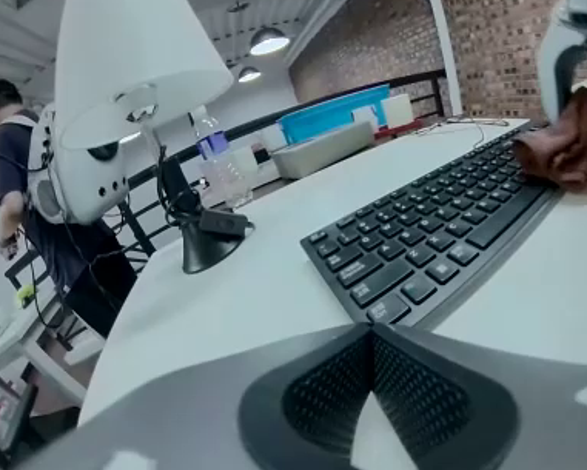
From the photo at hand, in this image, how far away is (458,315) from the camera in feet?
0.340

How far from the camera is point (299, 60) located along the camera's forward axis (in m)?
4.765

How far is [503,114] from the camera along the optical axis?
1251 millimetres

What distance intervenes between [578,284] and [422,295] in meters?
0.096

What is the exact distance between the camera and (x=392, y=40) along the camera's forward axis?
81.77 inches

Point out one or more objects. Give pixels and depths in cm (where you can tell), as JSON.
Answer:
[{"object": "small black stand", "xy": [202, 238], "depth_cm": 30.6}, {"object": "person", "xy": [16, 157]}, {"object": "clear bottle", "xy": [218, 164]}]

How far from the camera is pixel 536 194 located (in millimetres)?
115

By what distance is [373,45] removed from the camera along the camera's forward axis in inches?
94.79

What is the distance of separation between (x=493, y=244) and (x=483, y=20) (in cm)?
232.0

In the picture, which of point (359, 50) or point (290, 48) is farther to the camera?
point (290, 48)

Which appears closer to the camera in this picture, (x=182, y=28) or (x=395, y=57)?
(x=182, y=28)

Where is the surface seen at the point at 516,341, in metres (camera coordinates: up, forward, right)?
(-0.056, 0.074, 0.101)

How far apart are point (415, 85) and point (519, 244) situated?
270.0cm

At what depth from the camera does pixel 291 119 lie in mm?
746

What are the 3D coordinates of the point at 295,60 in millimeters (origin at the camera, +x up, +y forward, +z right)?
(4247, 4958, -210)

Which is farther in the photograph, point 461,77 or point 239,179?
point 461,77

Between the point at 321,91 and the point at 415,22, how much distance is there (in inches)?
117.92

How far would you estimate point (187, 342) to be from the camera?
0.195 meters
